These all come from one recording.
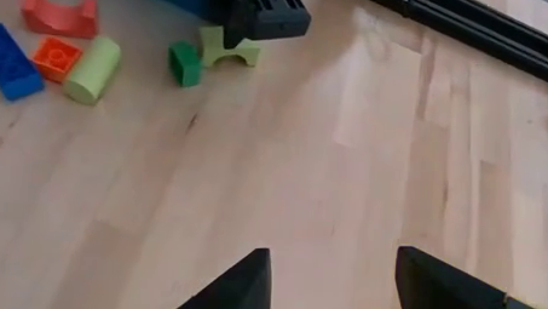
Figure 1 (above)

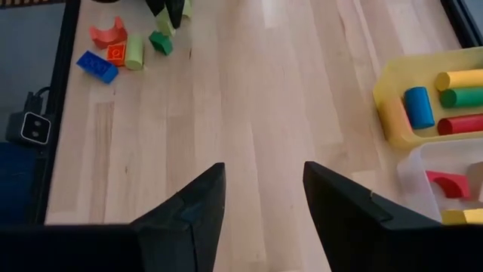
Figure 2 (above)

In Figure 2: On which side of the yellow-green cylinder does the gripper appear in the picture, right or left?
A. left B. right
B. right
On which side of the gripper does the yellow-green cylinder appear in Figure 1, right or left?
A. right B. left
B. left
